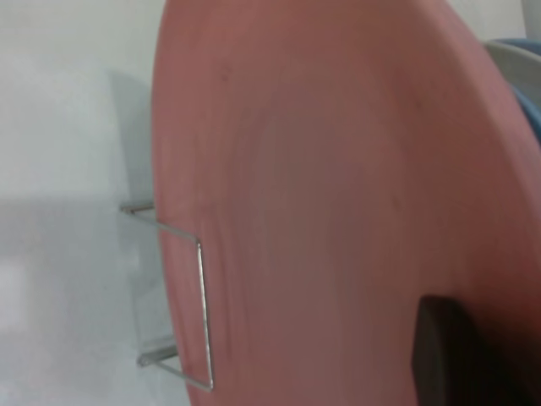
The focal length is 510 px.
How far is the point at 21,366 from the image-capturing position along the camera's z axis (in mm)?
267

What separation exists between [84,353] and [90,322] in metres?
0.016

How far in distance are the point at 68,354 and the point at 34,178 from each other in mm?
95

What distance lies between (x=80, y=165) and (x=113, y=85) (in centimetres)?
4.9

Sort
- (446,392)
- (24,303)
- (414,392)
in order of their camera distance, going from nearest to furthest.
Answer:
(446,392), (414,392), (24,303)

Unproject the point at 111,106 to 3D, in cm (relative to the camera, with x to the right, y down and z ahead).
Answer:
(-8.7, -5.7, 29.1)

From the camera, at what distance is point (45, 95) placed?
0.902 ft

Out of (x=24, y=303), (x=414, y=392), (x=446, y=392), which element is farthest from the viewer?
(x=24, y=303)

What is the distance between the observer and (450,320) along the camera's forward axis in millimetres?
110

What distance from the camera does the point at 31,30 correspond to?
0.273 metres

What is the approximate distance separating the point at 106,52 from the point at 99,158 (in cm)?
6.0

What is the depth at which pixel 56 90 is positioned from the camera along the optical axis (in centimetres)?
27.8

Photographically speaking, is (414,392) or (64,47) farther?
(64,47)

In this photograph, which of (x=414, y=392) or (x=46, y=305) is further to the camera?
(x=46, y=305)

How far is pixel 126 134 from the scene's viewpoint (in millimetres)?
294

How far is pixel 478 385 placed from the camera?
0.288 ft

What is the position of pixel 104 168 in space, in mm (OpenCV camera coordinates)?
(-90, -21, 288)

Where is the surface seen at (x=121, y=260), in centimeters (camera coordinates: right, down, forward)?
(-8.2, 3.0, 29.1)

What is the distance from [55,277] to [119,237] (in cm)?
3.9

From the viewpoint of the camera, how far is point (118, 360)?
0.951 ft

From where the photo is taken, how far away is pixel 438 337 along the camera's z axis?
105 mm

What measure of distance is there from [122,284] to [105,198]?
5.0 cm

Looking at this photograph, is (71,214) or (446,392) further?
(71,214)
